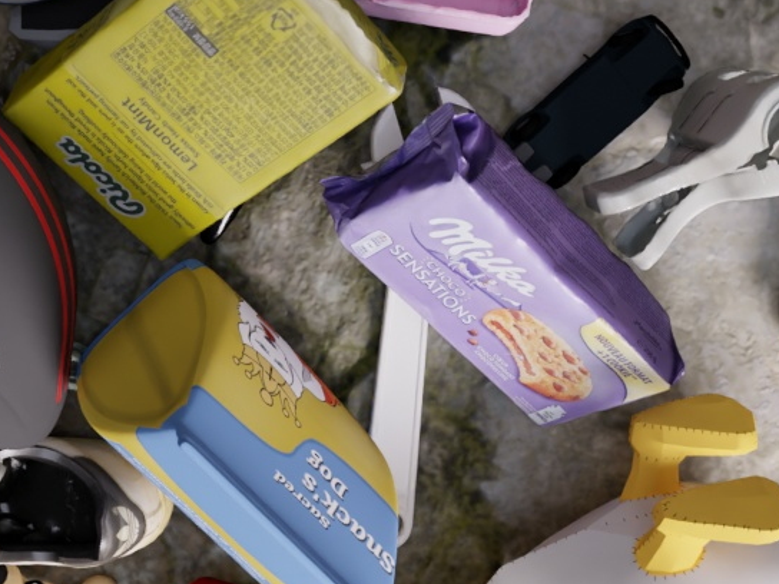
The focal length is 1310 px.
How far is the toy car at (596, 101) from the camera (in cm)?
71.6
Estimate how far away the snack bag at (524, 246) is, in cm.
69.9
